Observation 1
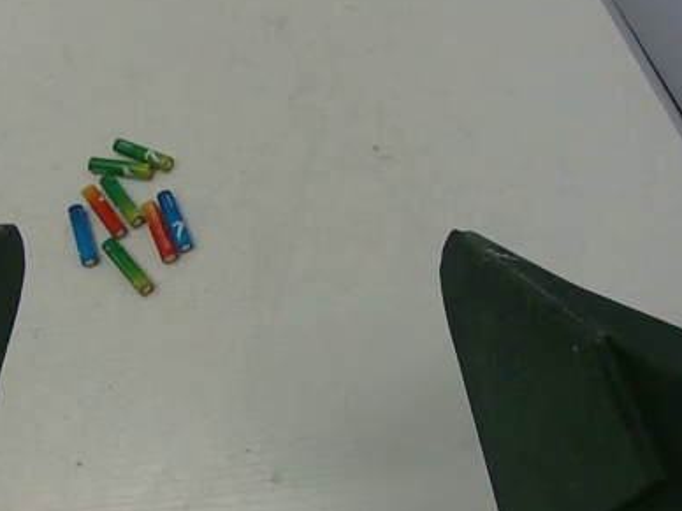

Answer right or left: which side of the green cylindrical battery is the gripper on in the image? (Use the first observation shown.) right
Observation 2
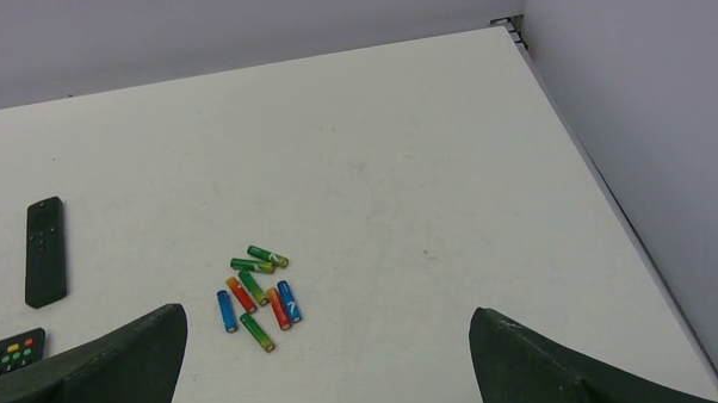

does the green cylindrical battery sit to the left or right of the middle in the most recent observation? left
